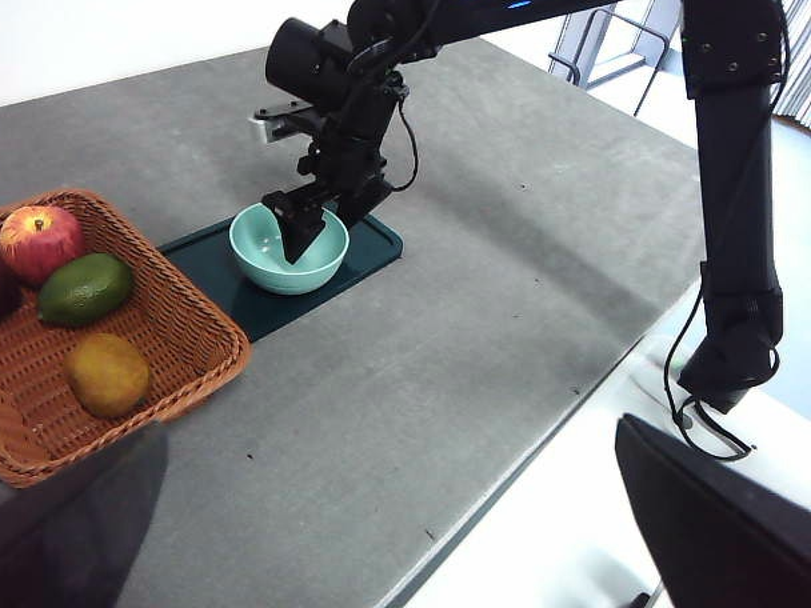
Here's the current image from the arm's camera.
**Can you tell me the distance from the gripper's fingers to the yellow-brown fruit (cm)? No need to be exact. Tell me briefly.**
42 cm from the fingertips.

